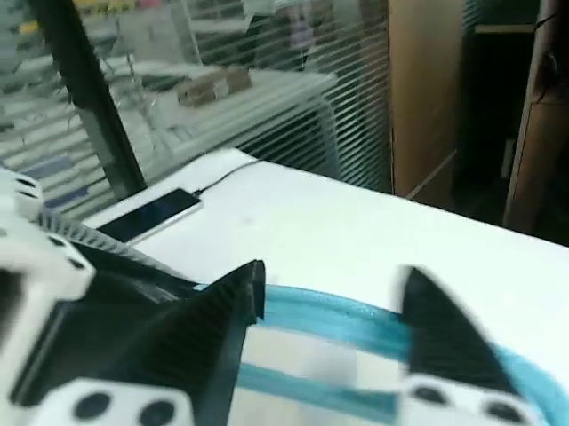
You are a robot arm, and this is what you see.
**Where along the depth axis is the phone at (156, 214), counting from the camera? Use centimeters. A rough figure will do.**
About 53 centimeters.

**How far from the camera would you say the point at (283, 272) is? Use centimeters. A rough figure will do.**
Approximately 41 centimeters.

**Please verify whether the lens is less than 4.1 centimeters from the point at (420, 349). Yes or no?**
no

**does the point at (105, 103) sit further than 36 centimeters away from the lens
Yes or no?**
yes

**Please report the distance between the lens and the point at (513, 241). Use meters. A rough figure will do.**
Estimated at 0.40 meters.

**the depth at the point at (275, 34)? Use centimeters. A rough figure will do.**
Looks like 89 centimeters.

